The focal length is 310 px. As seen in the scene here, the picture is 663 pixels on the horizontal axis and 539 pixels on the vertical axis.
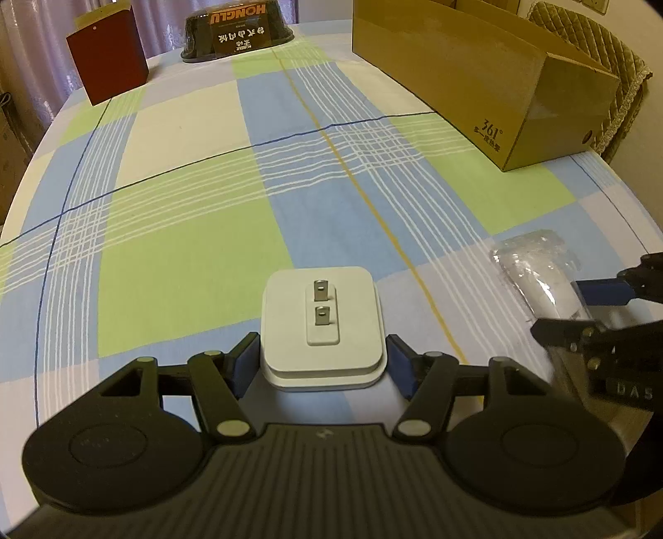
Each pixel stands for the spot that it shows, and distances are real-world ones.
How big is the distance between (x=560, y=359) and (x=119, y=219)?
0.348m

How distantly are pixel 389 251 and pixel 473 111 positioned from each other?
184 mm

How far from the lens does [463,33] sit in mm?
208

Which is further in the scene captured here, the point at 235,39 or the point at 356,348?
the point at 235,39

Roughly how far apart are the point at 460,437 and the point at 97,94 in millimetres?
590

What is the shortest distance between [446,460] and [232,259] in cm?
17.8

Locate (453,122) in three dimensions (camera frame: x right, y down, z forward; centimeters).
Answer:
(14.0, -15.3, 28.8)

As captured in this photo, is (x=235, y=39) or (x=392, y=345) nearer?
(x=392, y=345)

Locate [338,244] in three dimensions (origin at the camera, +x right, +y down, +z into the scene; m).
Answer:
(0.009, -0.014, 0.205)

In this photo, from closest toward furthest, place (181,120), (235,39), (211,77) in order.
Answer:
(181,120)
(211,77)
(235,39)

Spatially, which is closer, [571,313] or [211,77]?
[571,313]

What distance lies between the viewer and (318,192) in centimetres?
23.2

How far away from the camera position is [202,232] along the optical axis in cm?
21.2

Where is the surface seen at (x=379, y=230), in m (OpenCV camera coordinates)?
(0.038, -0.024, 0.211)

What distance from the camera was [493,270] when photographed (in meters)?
0.191

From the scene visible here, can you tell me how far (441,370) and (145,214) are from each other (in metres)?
0.241

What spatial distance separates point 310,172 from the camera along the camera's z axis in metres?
0.245

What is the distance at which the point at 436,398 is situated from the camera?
7.3 centimetres

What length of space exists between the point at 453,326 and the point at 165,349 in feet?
0.565

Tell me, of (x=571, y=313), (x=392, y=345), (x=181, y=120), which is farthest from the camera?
(x=181, y=120)

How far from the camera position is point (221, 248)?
0.204m

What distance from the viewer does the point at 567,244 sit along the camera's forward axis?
0.205 m

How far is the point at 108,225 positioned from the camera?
0.219 m
